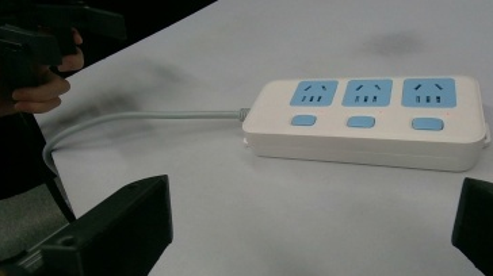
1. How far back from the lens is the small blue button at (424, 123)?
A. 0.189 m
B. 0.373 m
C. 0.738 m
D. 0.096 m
A.
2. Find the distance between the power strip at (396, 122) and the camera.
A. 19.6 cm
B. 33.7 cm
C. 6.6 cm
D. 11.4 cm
A.
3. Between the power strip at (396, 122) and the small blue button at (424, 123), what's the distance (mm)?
17 mm
